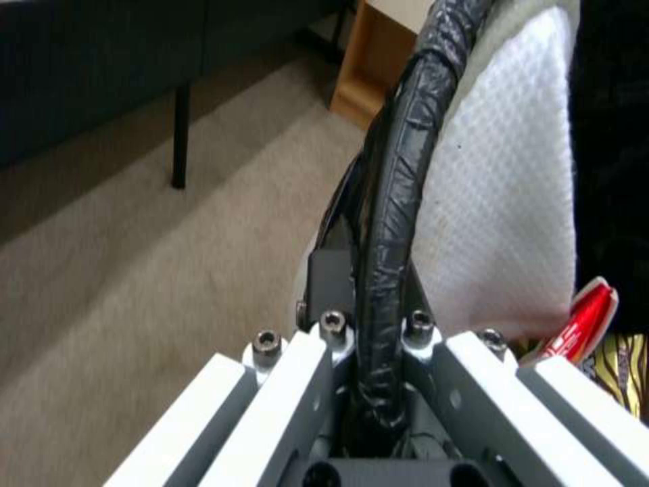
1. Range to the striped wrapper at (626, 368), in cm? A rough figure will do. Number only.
19
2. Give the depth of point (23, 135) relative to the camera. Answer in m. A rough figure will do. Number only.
0.31
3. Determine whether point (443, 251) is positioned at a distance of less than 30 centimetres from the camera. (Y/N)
Y
